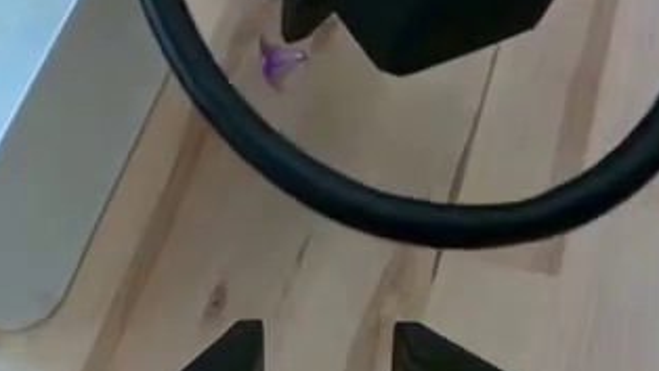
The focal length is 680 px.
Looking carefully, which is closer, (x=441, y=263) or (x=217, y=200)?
(x=441, y=263)

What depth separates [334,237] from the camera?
28.3cm

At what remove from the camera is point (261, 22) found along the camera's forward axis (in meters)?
0.350

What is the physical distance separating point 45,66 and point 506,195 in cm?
18.7

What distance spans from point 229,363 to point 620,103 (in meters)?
0.246

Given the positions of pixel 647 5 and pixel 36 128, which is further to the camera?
pixel 647 5

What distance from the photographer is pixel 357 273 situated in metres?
0.274

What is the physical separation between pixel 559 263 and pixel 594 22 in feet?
0.373

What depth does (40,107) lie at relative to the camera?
0.839 feet

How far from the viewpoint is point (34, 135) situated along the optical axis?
0.840 feet

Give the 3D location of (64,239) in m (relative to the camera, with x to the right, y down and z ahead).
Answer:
(-0.117, 0.024, 0.289)

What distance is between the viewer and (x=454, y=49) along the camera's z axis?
0.193 m

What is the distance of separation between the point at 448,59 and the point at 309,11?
0.089 meters

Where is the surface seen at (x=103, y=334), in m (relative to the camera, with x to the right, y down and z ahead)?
(-0.098, 0.064, 0.283)

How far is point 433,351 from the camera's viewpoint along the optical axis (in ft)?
0.306

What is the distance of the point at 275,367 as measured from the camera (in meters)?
0.261

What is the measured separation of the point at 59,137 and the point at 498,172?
0.179m

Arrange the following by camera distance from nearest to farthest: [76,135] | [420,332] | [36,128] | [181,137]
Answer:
[420,332] < [36,128] < [76,135] < [181,137]

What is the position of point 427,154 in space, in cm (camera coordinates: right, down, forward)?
(4.0, -1.3, 29.4)

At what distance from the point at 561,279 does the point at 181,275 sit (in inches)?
6.02

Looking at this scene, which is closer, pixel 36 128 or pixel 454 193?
pixel 36 128

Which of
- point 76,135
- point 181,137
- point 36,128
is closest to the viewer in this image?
point 36,128

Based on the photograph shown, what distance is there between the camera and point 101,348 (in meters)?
0.280
